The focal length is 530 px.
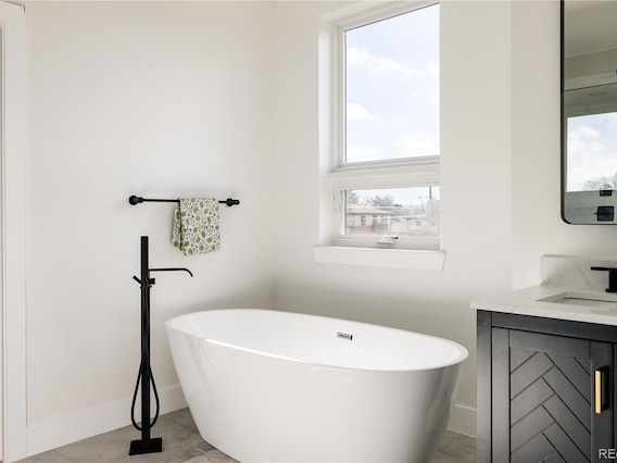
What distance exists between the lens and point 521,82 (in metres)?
2.28

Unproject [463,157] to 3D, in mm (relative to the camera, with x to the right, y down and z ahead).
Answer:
(799, -384, 2735)

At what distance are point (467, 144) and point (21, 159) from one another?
2186 millimetres

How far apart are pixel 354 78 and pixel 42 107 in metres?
1.86

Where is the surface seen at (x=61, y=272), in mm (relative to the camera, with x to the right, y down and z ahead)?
(-1257, 207, 2751)

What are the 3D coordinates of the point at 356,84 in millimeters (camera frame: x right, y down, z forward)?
(318, -965, 3495)

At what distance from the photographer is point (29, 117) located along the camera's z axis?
262 cm

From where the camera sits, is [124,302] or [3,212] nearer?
[3,212]

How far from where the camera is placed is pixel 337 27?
140 inches

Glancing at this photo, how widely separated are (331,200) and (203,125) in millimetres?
950

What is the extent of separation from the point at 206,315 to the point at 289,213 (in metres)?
0.94

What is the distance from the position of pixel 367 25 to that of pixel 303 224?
53.1 inches

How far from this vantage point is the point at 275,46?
374 centimetres

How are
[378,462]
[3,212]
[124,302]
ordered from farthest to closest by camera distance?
[124,302] → [3,212] → [378,462]

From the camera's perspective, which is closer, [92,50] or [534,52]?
[534,52]

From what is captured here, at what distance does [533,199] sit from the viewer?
2.25 m

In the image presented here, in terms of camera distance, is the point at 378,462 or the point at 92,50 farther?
the point at 92,50

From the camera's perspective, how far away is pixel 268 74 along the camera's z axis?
3729mm

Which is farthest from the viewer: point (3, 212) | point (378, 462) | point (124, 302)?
point (124, 302)

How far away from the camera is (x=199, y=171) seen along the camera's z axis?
10.9 feet

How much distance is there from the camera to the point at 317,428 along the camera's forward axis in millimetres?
2179

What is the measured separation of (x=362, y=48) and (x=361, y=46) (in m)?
0.02

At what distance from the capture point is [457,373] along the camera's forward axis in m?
2.13
